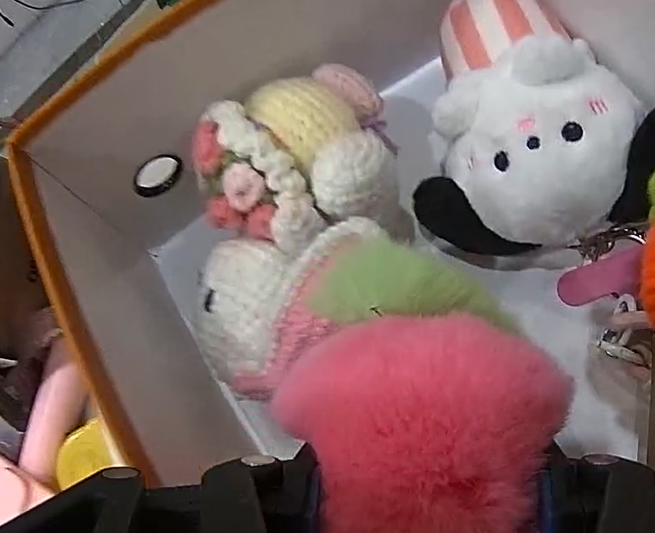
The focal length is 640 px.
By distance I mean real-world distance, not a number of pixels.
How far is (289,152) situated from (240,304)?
0.179ft

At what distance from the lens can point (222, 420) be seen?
0.790 ft

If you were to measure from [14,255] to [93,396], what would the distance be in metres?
0.171

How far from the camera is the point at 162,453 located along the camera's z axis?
170mm

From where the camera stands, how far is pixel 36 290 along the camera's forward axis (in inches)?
11.98

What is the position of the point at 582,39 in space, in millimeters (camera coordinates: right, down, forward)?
(100, -93, 229)

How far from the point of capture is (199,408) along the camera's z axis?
22.5 cm

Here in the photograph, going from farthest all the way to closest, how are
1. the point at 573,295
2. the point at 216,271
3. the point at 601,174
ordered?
the point at 573,295
the point at 216,271
the point at 601,174

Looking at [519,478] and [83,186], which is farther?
[83,186]

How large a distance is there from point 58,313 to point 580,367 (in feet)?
0.630

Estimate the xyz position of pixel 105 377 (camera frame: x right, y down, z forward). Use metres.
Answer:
(-0.063, 0.030, 0.170)

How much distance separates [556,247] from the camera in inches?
9.91

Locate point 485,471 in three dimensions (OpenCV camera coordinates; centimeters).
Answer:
(2.7, 3.6, 10.5)

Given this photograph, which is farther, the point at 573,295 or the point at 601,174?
the point at 573,295

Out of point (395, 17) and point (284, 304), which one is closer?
point (284, 304)

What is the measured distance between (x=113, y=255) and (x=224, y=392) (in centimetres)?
7.5

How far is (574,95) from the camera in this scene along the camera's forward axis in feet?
0.665

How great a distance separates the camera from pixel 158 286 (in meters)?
0.276

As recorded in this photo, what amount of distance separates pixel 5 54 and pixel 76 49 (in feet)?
0.784

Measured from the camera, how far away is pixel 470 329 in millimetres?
126

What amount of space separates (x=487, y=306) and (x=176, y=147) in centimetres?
15.8

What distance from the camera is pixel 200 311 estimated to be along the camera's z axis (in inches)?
8.93

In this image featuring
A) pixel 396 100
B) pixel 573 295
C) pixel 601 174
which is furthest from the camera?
pixel 396 100
